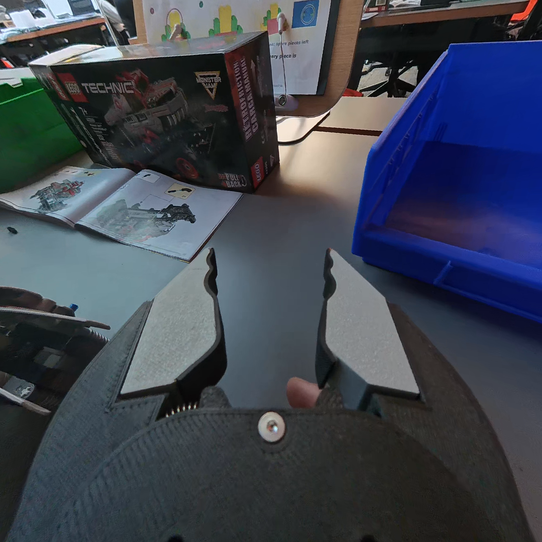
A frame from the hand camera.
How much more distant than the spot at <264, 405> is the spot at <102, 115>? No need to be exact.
0.15 meters.

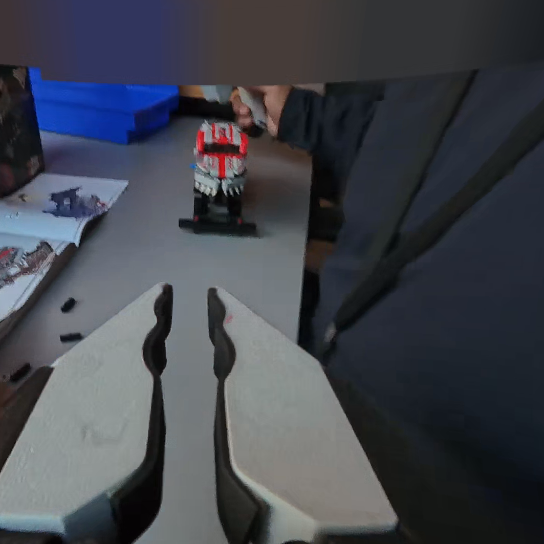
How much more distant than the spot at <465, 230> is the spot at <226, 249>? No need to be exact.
0.20 meters.

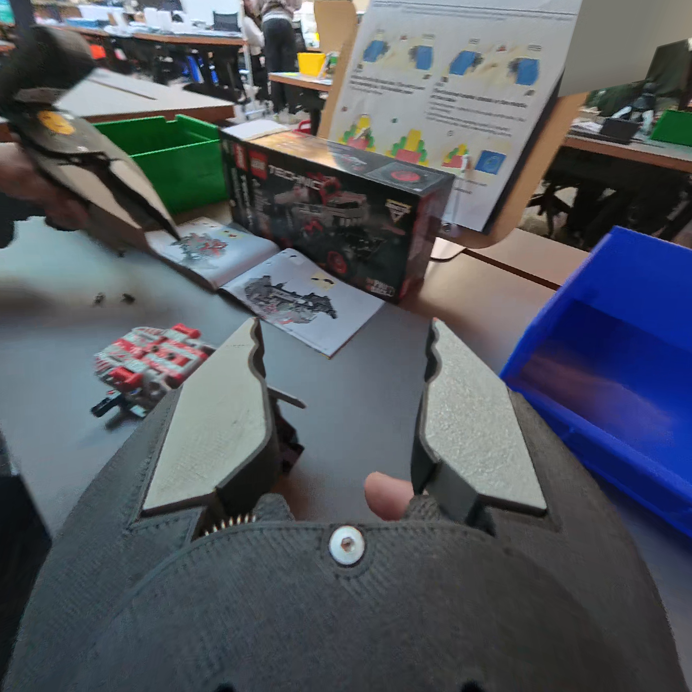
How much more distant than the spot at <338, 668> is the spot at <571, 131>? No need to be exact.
1.24 meters.

